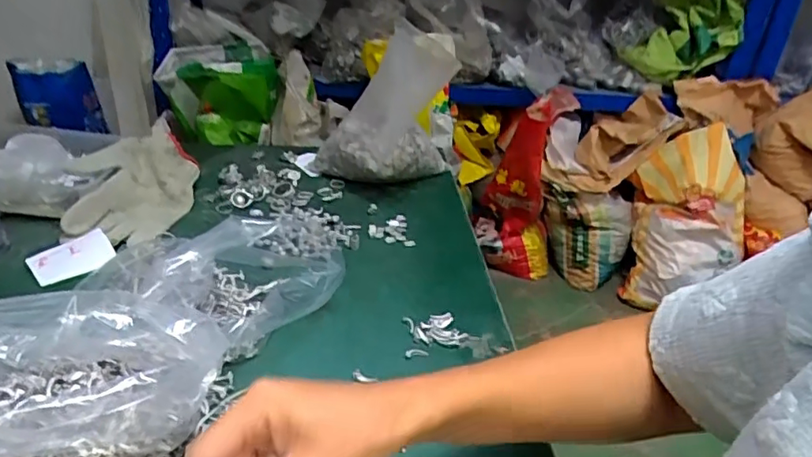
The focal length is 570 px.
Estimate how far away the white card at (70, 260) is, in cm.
60.0
